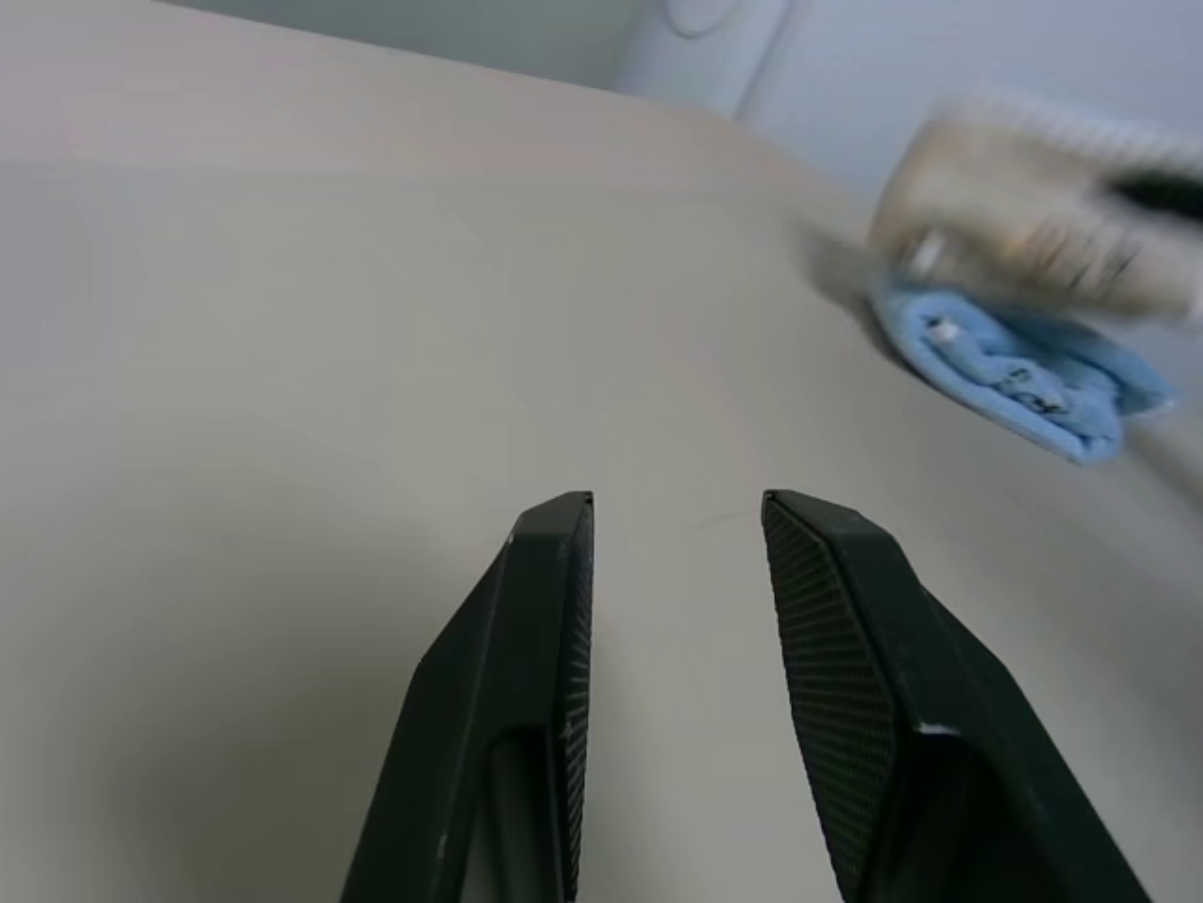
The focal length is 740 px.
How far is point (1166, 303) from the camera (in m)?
0.345
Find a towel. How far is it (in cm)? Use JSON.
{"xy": [1042, 375], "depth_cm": 41.0}
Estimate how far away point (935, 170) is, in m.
0.386
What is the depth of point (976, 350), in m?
0.409
